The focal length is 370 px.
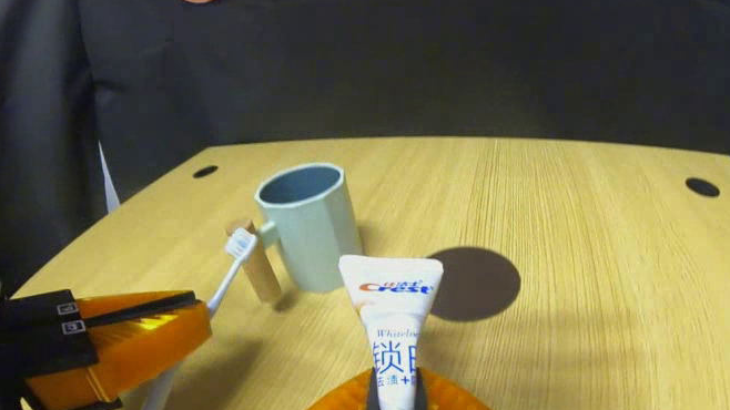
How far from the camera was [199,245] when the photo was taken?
40.8cm

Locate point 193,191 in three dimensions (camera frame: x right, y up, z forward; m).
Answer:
(-0.302, 0.030, 0.573)

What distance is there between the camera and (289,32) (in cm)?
53.3

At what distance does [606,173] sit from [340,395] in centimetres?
43.0

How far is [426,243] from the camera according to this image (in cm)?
32.7

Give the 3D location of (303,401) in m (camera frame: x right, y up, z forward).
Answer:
(-0.044, -0.147, 0.200)

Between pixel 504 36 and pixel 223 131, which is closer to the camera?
pixel 504 36

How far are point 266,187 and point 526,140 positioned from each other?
0.403 metres

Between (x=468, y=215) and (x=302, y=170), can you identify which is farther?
(x=468, y=215)

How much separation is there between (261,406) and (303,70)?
0.566 m

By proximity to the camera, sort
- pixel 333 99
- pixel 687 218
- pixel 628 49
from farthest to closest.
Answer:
pixel 333 99 > pixel 628 49 > pixel 687 218

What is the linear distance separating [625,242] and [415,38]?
1.351 feet

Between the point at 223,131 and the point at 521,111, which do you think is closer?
the point at 521,111

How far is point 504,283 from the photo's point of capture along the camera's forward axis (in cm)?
26.0

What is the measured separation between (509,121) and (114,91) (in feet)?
2.917

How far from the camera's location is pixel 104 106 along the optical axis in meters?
0.701

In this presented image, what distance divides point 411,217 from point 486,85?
0.270 metres

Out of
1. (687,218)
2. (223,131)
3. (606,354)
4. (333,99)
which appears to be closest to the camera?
(606,354)

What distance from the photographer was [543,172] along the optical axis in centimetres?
40.6

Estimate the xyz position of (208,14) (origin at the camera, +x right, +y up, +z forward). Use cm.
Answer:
(-31.5, 42.5, 55.4)

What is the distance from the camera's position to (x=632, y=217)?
0.290 meters

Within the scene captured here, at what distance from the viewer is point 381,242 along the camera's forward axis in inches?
13.51

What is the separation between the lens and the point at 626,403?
0.139 m
